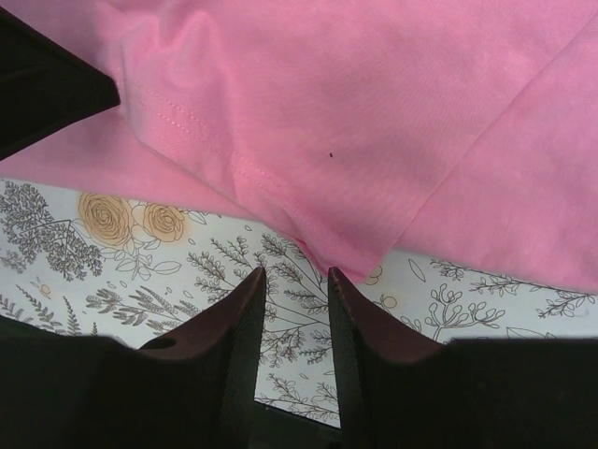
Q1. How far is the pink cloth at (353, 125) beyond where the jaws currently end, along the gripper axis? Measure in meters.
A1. About 0.053 m, forward only.

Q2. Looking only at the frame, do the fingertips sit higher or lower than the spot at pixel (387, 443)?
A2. In the frame, the fingertips appear higher than the spot at pixel (387, 443).

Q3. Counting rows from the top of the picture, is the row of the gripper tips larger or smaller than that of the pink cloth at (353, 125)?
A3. The row number is larger for the gripper tips.

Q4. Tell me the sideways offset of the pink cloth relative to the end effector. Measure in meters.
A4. About 0.024 m to the right, I think.

